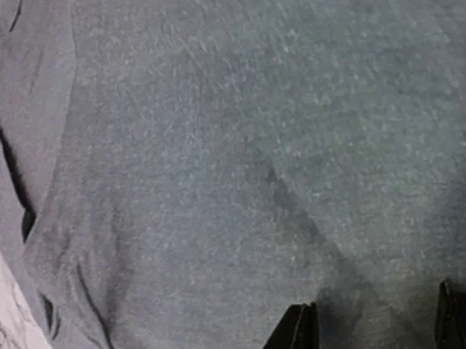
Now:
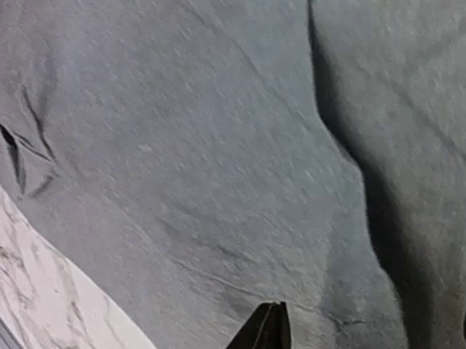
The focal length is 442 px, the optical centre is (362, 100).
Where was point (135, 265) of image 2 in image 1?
out of view
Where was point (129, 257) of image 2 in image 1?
out of view
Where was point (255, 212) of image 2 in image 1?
out of view
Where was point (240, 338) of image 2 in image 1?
on the gripper
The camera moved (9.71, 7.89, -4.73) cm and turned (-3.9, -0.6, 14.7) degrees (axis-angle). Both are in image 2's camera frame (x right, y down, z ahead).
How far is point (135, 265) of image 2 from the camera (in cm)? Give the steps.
In image 1: out of view, so can't triangulate
Estimated depth ≈ 17.5 cm
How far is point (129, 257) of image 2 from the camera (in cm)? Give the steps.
In image 1: out of view, so can't triangulate
Estimated depth ≈ 17.7 cm
